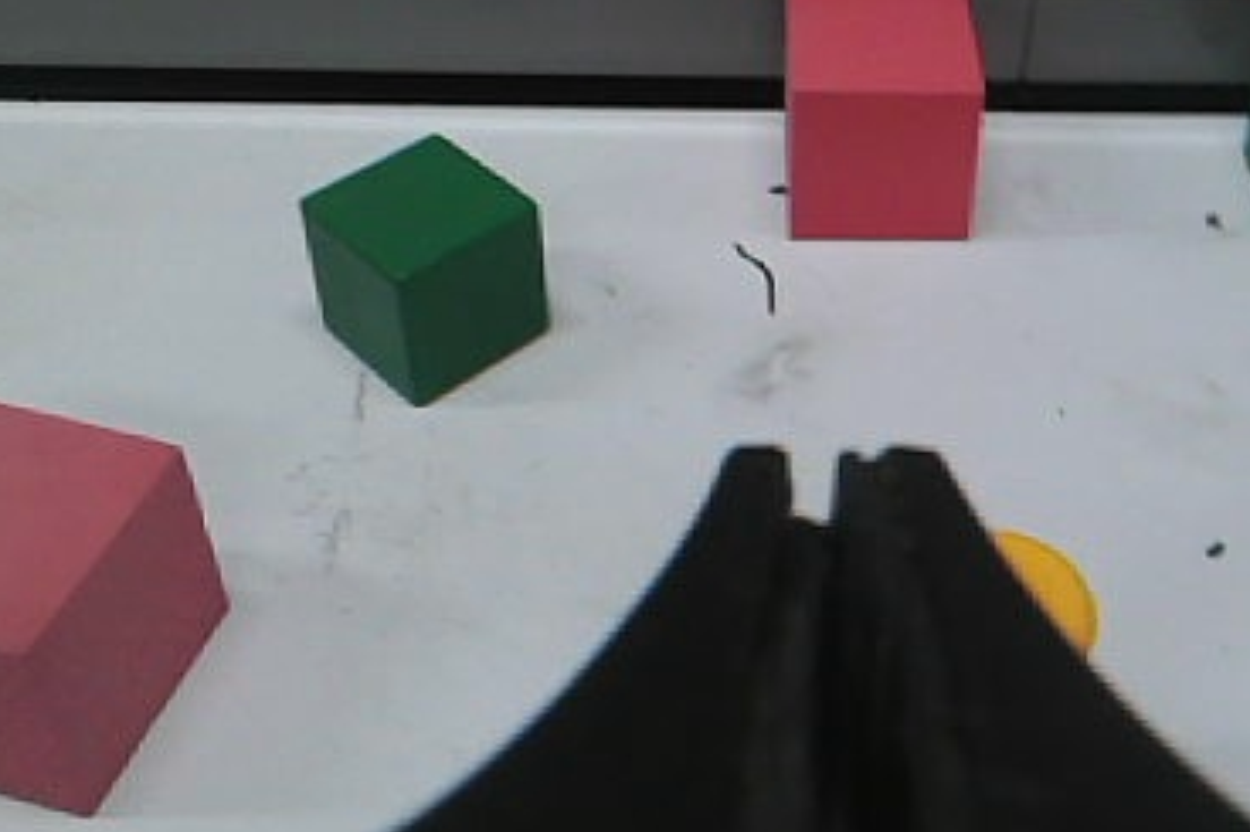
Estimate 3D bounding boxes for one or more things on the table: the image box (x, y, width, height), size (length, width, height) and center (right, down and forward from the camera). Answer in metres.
- green cube: [302, 136, 248, 268], [0.049, 0.049, 0.049], [-0.055, -0.039, 0.487] m

